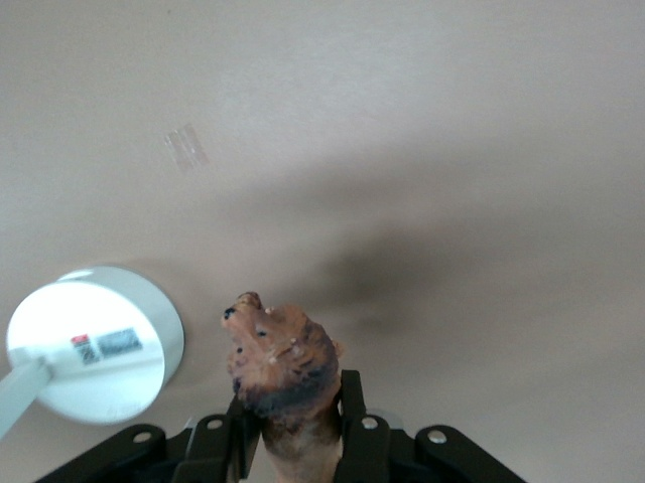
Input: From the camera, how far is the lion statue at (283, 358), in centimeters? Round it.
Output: Roughly 12 cm from the viewpoint.
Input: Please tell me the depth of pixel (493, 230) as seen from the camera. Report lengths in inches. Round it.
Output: The camera is 11 in from pixel (493, 230).
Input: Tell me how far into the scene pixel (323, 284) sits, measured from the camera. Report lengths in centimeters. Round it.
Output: Its depth is about 30 cm.
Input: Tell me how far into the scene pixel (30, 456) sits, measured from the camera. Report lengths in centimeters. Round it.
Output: Estimated at 36 cm.
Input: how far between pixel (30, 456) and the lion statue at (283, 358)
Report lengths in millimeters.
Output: It's about 396 mm.
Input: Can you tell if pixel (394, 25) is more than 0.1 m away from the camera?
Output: Yes.
